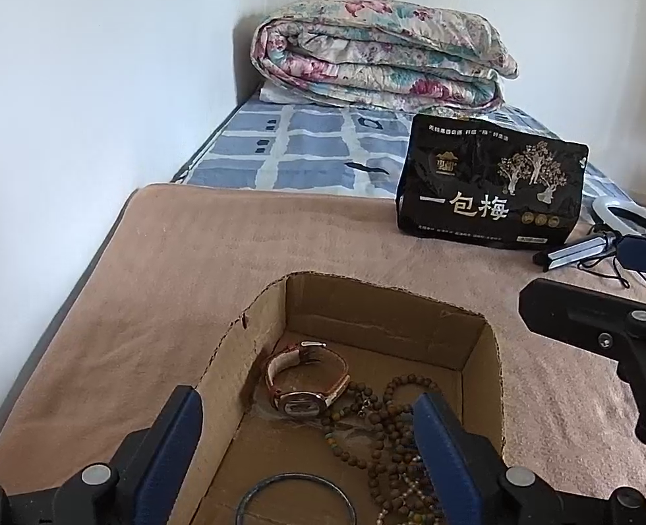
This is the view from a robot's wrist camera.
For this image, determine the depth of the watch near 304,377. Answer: The watch near 304,377 appears at a camera distance of 293 mm.
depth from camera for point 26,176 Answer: From the lens, point 26,176 is about 282 mm away.
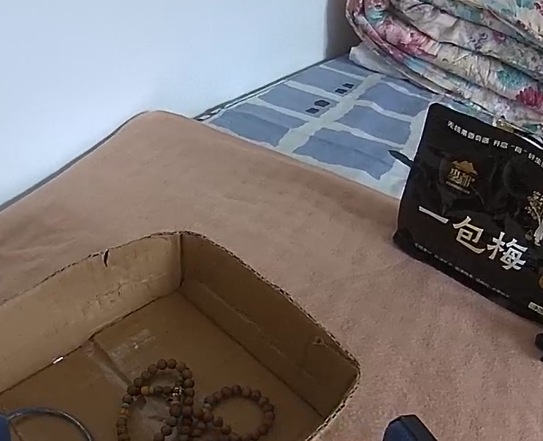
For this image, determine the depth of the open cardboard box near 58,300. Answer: The open cardboard box near 58,300 appears at a camera distance of 259 mm.
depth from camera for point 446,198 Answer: From the lens, point 446,198 is about 387 mm away.
